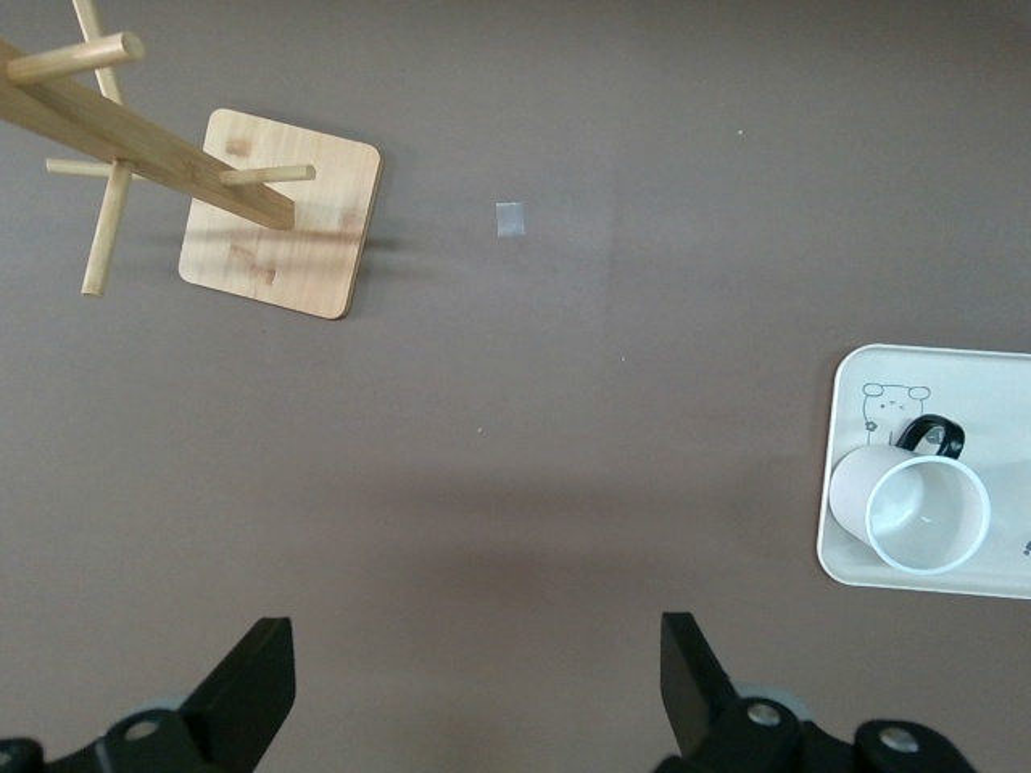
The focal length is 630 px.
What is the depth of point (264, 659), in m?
0.134
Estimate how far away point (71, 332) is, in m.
0.590
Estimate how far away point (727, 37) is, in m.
0.541
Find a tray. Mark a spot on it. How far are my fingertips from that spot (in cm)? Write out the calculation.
Where the fingertips would meet: at (481, 629), depth ≈ 16.4 cm
Tray: at (886, 385), depth ≈ 55.6 cm
Forward = object depth − fingertip depth = 55.6 − 16.4 = 39.2 cm
Right of the fingertips ≈ 33.9 cm
Down from the fingertips ≈ -6.9 cm
Distance = √(forward² + right² + down²) = √(39.2² + 33.9² + (-6.9)²) = 52.3 cm
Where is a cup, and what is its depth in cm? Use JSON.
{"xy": [914, 506], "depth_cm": 56.4}
